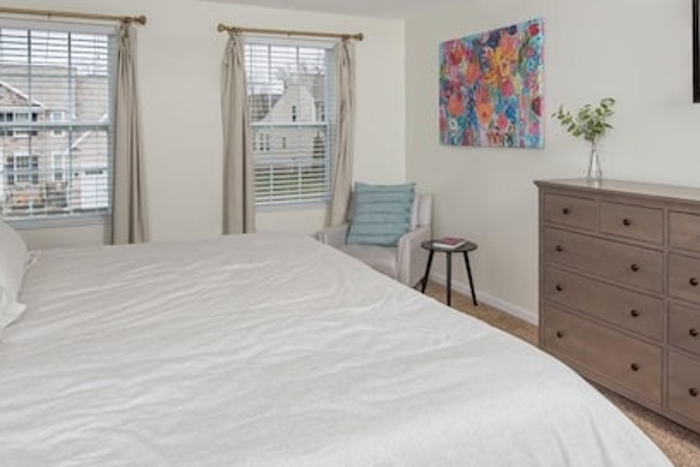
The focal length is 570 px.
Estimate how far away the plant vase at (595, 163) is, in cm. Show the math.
Endpoints: (594, 141), (594, 181)
Actual size ~ 24.0 cm
Size in the image = 181 - 141 = 40 px
Depth = focal length * actual size / size in the image = 570 * 24.0 / 40 = 342.0 cm
